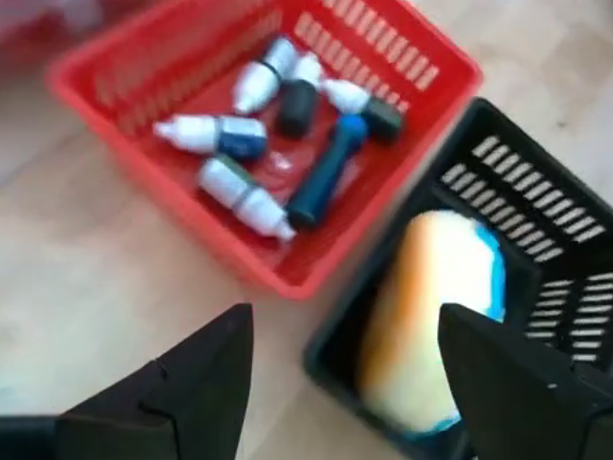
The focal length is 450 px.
**Question:** Current distance from fingertips to the black basket at pixel (576,251)? Roughly is fine.
**Answer:** 18 centimetres.

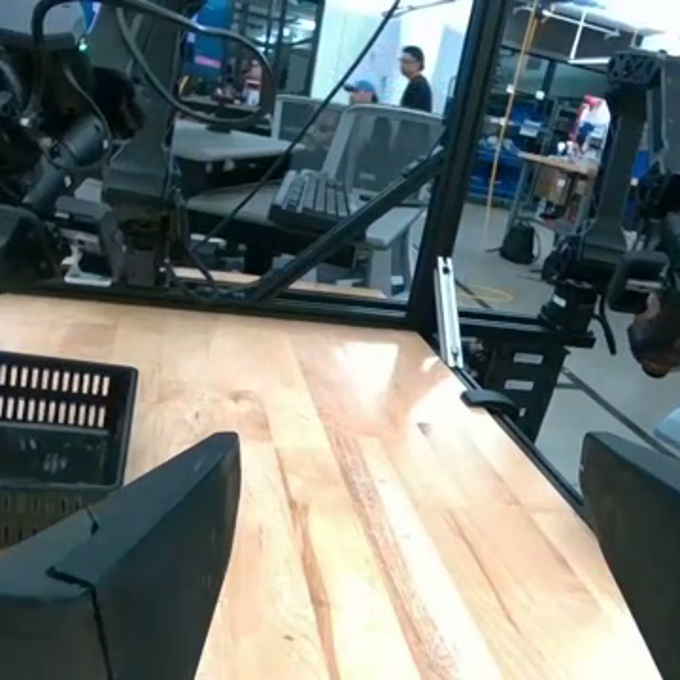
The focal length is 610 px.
**Question:** Current distance from fingertips to the black basket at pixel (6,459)? Roughly is fine.
**Answer:** 39 centimetres.

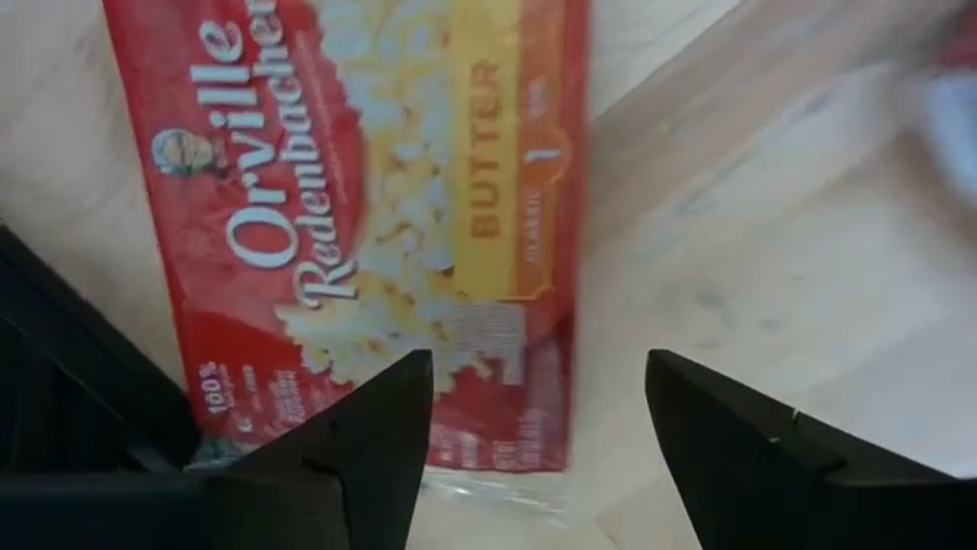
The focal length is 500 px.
**Question:** Current distance from fingertips to the snack packet at pixel (357,127)? Roughly is fine.
**Answer:** 7 centimetres.

